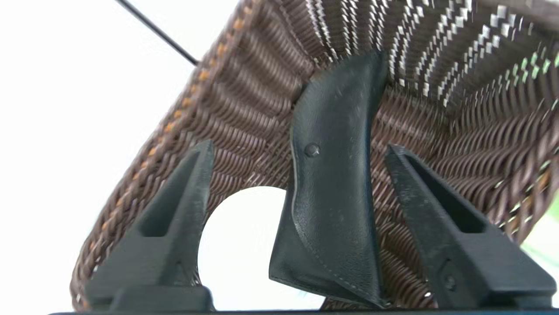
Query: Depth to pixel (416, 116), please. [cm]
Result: Depth: 23.9 centimeters.
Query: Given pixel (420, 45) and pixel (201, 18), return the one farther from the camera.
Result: That's pixel (201, 18).
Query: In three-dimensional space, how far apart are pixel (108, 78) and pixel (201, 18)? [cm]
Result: I get 15.0 centimeters.
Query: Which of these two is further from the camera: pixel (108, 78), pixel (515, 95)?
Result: Pixel (108, 78) lies farther out.
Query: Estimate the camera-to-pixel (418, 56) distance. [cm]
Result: The depth is 20.8 centimeters.
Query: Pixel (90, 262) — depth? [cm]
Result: About 18.6 centimeters from the camera.
